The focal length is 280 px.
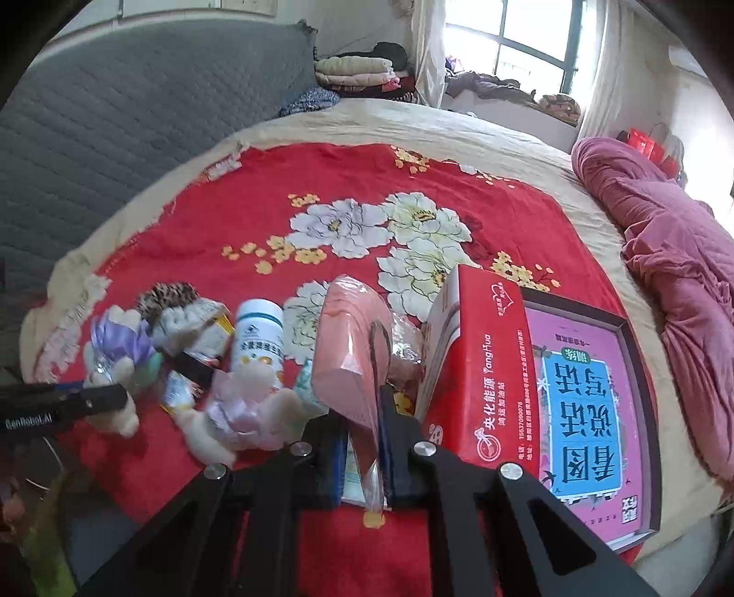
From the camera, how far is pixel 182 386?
0.210 meters

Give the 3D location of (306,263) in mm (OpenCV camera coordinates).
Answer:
(-74, -73, 348)

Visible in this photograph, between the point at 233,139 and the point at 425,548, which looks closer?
the point at 425,548

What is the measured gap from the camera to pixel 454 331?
0.195 metres

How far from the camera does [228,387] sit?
16.6cm

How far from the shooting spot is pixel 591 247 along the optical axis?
470 millimetres

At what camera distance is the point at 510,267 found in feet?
1.231

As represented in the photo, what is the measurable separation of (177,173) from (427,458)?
87.7 cm

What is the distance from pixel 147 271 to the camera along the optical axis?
0.331m

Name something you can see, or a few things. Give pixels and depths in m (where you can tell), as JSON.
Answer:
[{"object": "red box", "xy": [486, 368], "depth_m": 0.172}, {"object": "framed pink book", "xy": [591, 412], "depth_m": 0.226}, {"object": "pink quilt", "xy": [678, 276]}]

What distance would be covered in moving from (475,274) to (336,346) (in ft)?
0.606

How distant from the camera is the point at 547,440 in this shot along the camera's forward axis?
214 millimetres

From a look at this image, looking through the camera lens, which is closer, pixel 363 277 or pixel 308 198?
pixel 363 277

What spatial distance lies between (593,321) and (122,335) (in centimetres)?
52.2

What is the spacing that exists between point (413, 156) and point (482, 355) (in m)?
0.567

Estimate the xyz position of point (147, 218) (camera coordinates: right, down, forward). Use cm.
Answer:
(-46.0, -21.8, 43.5)

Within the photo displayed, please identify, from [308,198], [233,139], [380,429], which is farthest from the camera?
[233,139]

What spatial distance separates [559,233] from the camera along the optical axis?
45.3 cm
